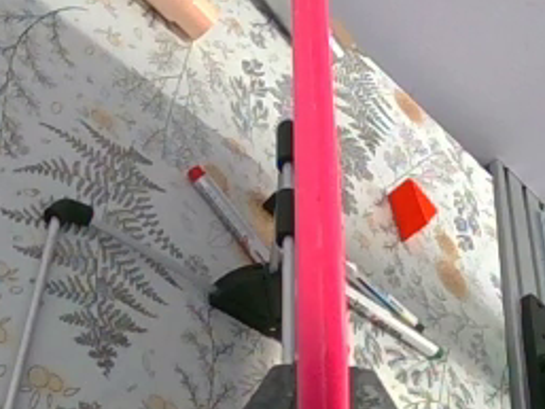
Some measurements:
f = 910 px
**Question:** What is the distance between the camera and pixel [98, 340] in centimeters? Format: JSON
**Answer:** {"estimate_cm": 42}

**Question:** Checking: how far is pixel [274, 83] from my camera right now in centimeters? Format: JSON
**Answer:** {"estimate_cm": 70}

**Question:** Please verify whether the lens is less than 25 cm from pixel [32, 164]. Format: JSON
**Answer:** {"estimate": false}

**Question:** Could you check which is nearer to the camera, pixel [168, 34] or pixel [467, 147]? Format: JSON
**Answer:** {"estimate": "pixel [168, 34]"}

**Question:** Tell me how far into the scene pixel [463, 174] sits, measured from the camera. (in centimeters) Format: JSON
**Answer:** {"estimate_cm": 86}

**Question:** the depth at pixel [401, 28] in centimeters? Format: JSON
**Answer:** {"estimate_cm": 89}

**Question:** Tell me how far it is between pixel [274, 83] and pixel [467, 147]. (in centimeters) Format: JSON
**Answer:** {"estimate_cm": 33}

